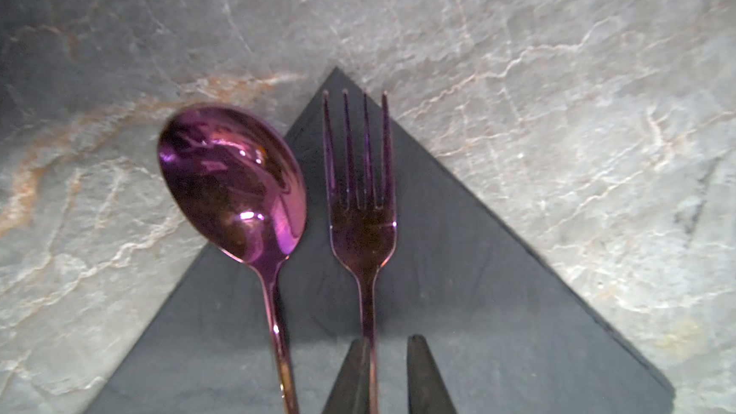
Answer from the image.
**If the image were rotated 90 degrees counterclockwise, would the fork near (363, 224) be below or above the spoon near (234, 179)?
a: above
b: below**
a

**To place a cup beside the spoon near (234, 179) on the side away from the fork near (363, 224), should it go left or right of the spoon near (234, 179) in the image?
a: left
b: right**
a

